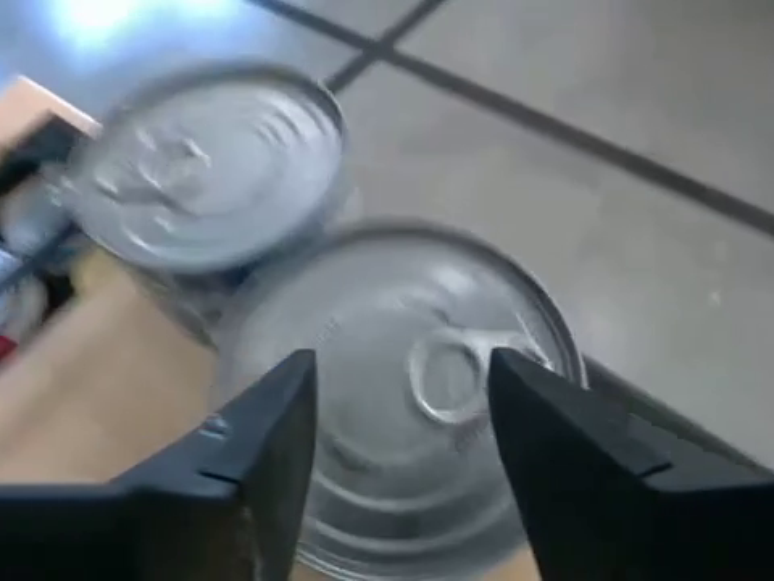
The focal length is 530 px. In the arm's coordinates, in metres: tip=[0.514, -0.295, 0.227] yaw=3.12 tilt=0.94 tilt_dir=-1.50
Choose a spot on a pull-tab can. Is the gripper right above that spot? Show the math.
Pull-tab can: pixel (415, 402)
Spot straight below the gripper: (417, 391)
Error right in the picture: about 0.000 m
Error up in the picture: about -0.003 m
Picture right, in the arm's axes = (cos(yaw), sin(yaw)) = (cos(3.12), sin(3.12)) = (-1.000, 0.022)
Picture up, in the arm's axes = (-sin(yaw), cos(yaw)) = (-0.022, -1.000)
Move = error right * picture right + error up * picture up = 0.000 * (-1.000, 0.022) + (-0.003) * (-0.022, -1.000) = (0.000, 0.003) m
New position = tip + move = (0.514, -0.295) + (0.000, 0.003) = (0.514, -0.292) m
Length of the move = sqrt(0.000^2 + 0.003^2) = 0.003 m
Lined up (within 0.02 m)? 0.003 < 0.02, so yes
